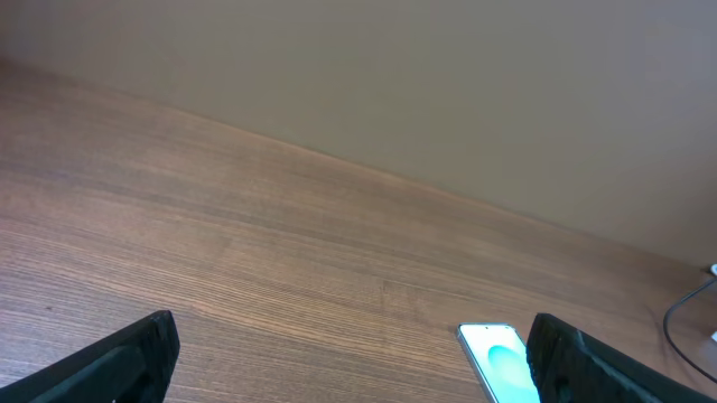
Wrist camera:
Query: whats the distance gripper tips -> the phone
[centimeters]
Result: 30.3 centimetres
